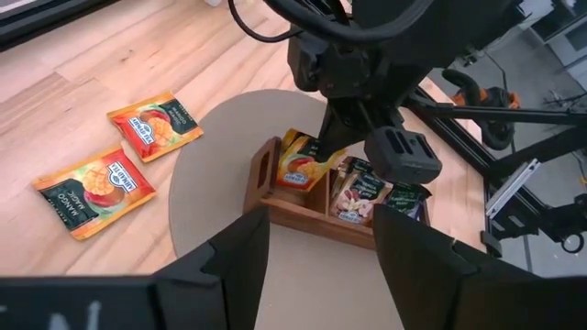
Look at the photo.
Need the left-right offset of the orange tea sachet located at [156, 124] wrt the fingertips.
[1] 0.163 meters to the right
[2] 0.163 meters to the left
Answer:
[2]
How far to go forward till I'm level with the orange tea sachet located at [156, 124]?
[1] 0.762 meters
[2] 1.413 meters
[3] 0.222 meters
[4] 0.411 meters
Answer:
[3]
